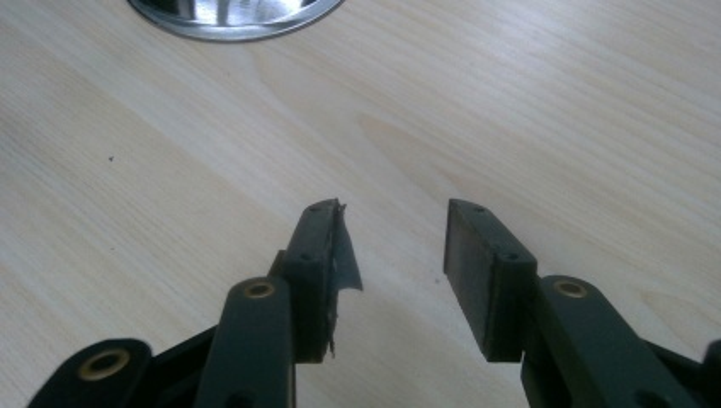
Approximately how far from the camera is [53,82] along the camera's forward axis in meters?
0.186

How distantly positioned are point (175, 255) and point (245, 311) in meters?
0.109

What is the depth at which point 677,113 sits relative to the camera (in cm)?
19.2

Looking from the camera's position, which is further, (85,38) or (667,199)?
(85,38)

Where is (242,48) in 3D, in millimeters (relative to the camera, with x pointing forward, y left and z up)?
(198, 63, 84)

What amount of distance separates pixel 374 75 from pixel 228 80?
7.6cm

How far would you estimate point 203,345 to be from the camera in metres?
0.066

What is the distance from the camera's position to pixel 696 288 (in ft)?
0.520

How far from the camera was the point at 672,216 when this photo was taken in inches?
6.70

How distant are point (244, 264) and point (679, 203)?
0.202 meters

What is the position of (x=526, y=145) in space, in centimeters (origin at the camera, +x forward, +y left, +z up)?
(18.2, -8.2, 2.9)

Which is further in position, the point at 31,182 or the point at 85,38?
the point at 85,38

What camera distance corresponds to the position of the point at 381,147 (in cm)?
17.9

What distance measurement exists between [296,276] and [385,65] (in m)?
0.153

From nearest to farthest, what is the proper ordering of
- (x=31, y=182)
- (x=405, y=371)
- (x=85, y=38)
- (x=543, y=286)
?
(x=543, y=286) < (x=405, y=371) < (x=31, y=182) < (x=85, y=38)

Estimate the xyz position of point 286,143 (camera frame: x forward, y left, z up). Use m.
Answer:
(0.178, 0.035, 0.029)

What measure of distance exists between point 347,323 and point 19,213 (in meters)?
0.151

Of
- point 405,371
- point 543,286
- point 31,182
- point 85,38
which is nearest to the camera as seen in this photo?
point 543,286

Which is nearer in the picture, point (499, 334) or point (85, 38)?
point (499, 334)

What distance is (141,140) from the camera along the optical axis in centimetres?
17.6

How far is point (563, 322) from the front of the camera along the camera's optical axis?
0.060 meters

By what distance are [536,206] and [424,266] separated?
6.1cm

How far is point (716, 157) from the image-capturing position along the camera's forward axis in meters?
0.183
